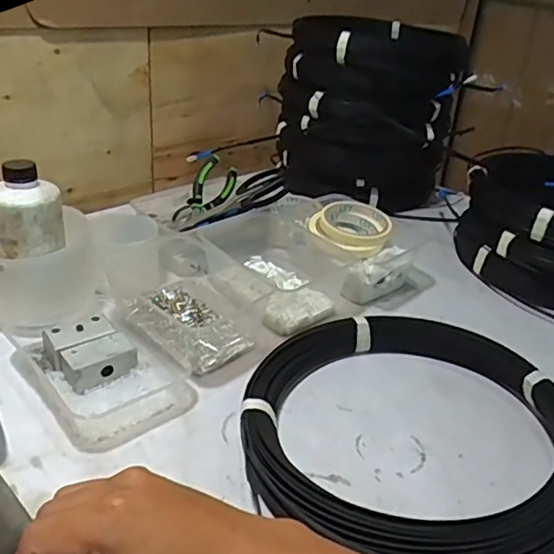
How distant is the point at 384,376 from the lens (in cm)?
58.9

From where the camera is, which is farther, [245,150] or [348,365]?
[245,150]

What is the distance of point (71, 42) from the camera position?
33.94 inches

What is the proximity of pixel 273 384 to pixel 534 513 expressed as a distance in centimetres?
23.0

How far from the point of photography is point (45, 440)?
0.48 m

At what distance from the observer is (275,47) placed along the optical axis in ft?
3.76

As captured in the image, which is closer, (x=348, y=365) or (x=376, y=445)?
(x=376, y=445)

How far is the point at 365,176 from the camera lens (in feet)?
3.00

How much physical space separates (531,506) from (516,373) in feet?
0.57

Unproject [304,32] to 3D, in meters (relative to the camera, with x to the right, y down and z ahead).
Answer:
(0.041, -0.367, 0.864)

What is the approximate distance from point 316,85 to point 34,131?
436 millimetres

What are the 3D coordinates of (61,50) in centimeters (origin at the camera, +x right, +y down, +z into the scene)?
(-32.2, -33.7, 85.8)

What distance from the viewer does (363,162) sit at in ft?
2.97

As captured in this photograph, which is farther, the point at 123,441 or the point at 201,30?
the point at 201,30

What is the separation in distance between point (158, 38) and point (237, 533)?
0.87 m

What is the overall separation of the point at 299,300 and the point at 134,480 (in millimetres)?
391

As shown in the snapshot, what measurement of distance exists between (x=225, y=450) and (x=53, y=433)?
0.15 meters

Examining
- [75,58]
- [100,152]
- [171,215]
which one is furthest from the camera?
[100,152]

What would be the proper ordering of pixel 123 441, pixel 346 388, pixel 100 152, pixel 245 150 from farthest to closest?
pixel 245 150 → pixel 100 152 → pixel 346 388 → pixel 123 441

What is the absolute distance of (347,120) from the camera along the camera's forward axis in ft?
2.75

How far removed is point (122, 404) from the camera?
0.52 m

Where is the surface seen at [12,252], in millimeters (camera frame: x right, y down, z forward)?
(-260, -24, 566)

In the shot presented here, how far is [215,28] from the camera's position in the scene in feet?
3.39
